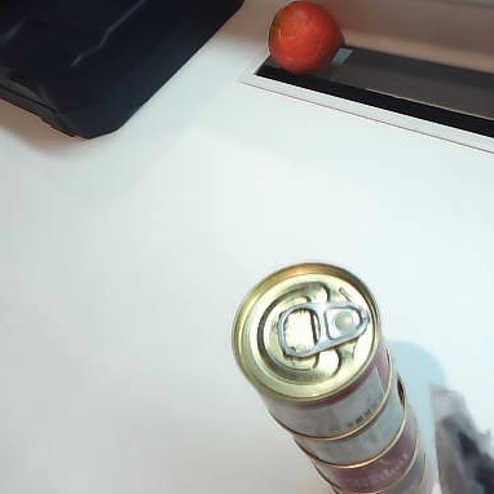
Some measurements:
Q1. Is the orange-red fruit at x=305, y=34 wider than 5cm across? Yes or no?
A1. Yes

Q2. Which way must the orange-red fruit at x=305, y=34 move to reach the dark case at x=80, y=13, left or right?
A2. left

